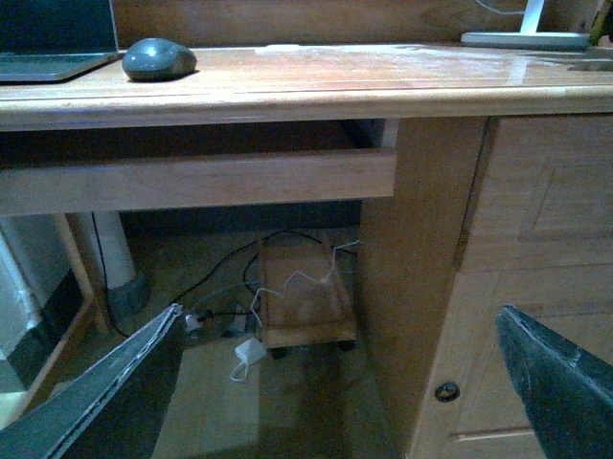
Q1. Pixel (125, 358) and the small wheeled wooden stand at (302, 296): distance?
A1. 1.100 metres.

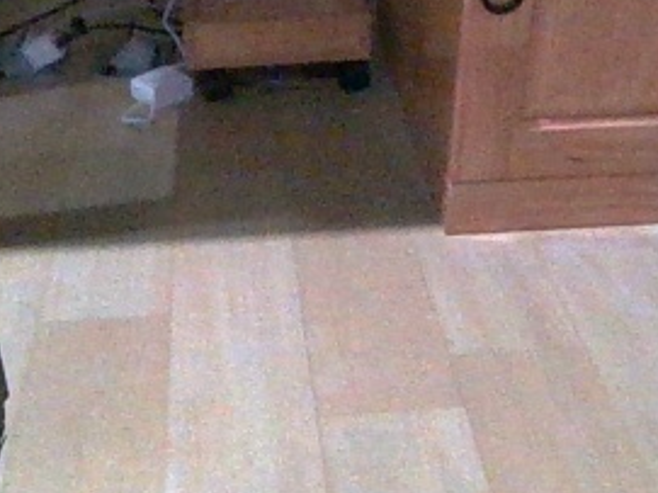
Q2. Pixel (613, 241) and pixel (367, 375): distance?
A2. 0.329 metres.

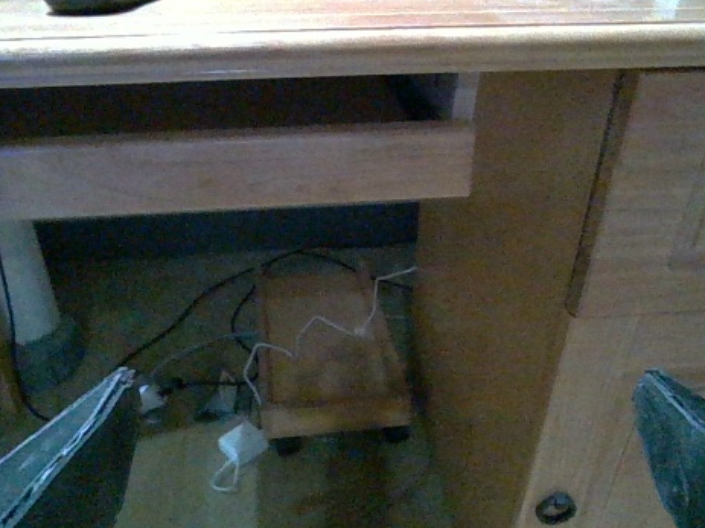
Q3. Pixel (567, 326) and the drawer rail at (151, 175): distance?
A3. 0.337 metres.

